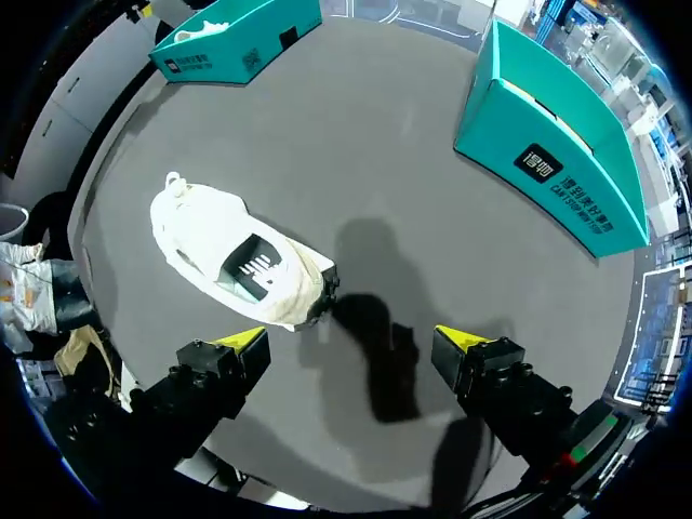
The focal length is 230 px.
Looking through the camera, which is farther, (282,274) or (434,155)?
(434,155)

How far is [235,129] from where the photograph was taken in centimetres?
31.0

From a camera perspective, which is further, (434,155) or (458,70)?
(458,70)

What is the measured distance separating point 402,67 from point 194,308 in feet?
1.747

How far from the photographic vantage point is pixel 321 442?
0.221 meters

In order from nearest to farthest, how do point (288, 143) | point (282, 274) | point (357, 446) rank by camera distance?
1. point (282, 274)
2. point (357, 446)
3. point (288, 143)

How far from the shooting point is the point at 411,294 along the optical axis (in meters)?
0.255

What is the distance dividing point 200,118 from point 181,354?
17.94 inches

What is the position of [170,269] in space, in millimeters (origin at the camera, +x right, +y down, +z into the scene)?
(-278, 32, 271)

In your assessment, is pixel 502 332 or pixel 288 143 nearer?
pixel 502 332

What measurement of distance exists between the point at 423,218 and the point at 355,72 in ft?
0.962

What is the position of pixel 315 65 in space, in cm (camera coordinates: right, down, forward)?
(-6.9, -35.1, 33.1)

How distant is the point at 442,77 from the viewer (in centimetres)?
31.6

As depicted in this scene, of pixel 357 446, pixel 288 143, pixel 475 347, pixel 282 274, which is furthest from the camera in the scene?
pixel 288 143

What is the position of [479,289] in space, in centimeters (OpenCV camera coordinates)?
(16.0, 5.0, 25.2)

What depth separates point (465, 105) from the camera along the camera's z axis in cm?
30.3

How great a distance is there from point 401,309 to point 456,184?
17.9 centimetres

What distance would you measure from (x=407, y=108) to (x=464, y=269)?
0.254 metres

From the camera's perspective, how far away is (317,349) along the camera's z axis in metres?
0.247

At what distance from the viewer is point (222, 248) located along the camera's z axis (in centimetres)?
18.0

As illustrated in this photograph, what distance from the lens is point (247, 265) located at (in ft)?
0.735

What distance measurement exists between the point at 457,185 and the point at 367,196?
0.411 feet

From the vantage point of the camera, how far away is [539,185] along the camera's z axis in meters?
0.232
